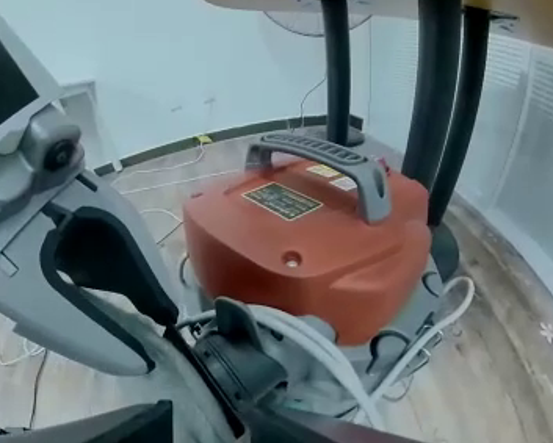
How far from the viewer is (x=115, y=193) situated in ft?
0.415

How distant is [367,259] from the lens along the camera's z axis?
15.5 cm

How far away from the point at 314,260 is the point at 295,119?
208.1 centimetres

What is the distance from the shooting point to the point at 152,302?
0.120 m

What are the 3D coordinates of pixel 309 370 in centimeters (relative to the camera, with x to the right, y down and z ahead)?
(3.0, 10.8, 15.6)

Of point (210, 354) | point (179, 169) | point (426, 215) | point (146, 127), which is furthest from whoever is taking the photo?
point (146, 127)

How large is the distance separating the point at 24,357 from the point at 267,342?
92.6cm

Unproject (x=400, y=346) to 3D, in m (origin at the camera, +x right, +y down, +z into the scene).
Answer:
(0.110, 0.097, 0.178)

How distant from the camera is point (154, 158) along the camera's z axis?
5.898 ft

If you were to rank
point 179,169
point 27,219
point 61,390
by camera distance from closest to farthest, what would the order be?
1. point 27,219
2. point 61,390
3. point 179,169

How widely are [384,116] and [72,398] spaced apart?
85.05 inches

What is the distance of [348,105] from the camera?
805mm

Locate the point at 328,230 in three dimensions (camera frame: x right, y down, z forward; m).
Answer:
(0.036, 0.006, 0.170)

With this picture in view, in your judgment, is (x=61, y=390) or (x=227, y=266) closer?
(x=227, y=266)

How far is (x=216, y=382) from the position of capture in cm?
11.8

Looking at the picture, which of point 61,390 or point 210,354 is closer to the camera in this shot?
point 210,354

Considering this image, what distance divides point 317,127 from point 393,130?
63.2cm

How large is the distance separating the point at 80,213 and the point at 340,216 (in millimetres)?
171

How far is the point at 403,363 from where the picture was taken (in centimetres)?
17.6

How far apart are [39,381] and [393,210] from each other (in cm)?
92.0

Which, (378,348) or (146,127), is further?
(146,127)

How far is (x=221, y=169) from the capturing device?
1.426m

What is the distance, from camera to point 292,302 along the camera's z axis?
144mm
